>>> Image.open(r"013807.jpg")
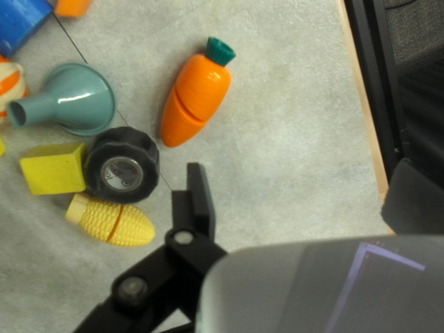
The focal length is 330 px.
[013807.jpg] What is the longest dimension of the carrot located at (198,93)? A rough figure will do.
81 mm, roughly.
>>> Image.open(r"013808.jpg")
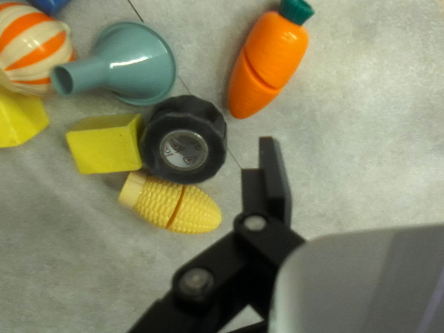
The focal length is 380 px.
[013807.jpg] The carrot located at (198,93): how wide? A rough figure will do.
Approximately 33 mm.
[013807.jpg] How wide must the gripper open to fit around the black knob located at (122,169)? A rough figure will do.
Maybe 53 mm.
